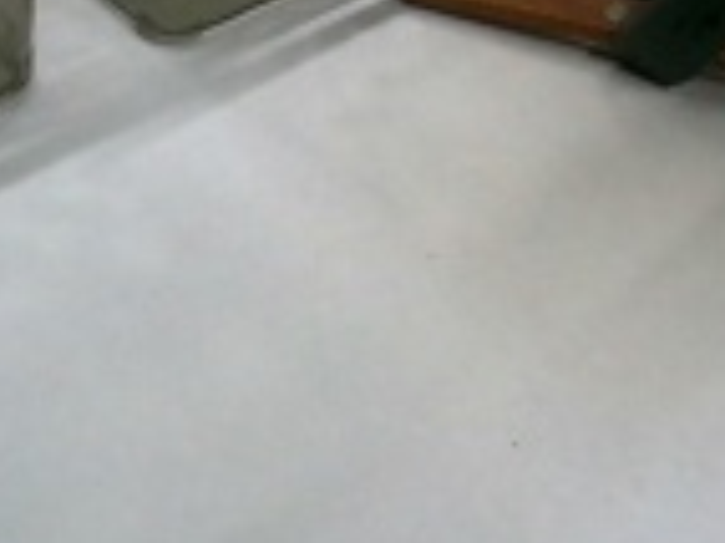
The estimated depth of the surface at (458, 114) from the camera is 29.2 centimetres.
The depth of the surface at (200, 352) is 22.4 centimetres.
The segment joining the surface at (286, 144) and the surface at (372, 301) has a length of 5.2 centimetres.
